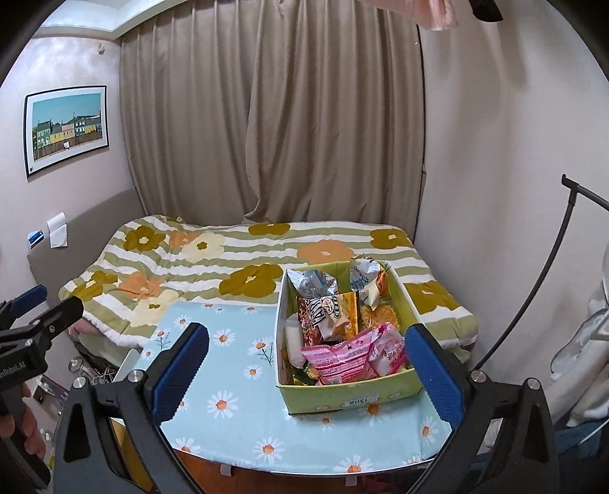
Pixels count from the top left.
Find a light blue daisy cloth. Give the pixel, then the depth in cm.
(228, 384), 41 centimeters

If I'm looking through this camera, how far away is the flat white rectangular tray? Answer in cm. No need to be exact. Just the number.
flat white rectangular tray not found

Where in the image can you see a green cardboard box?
(354, 395)

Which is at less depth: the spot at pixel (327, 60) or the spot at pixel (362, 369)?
spot at pixel (362, 369)

